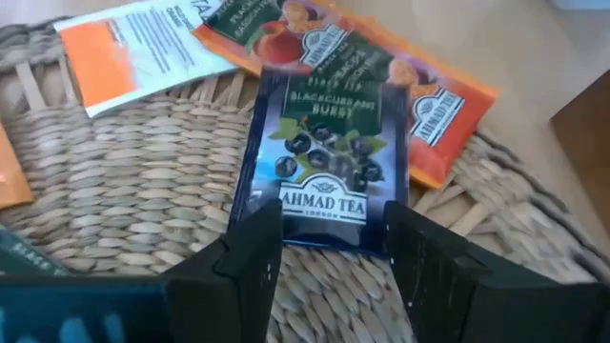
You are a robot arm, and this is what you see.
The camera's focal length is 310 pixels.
What's the front-to-back distance from the dark blackcurrant sachet seen at <328, 163> to pixel <197, 99>, relative to the camera (cm)? Roughly is fine. Don't use digits. Answer: two centimetres
Figure out whether pixel <254, 225> or pixel <136, 70> is nearer the camera. Answer: pixel <254, 225>
For pixel <180, 214> and pixel <551, 95>, whose distance to the camera is larger? Answer: pixel <551, 95>
What distance is pixel <79, 139> from the camera at (cm)? Roughly is fine. Don't use digits. Answer: thirteen centimetres
Let me know the depth of pixel <547, 114>. Answer in cm. Roughly is fine. Don't use digits. Answer: sixteen centimetres
Could you work out the distance between the dark blackcurrant sachet seen at <328, 163> and pixel <197, 99> (cm)? Roughly is fine. Don't use digits. Answer: seven centimetres
Distance, pixel <180, 214> to pixel <136, 70> (cm)? Roughly is fine. Don't use digits. Answer: eight centimetres
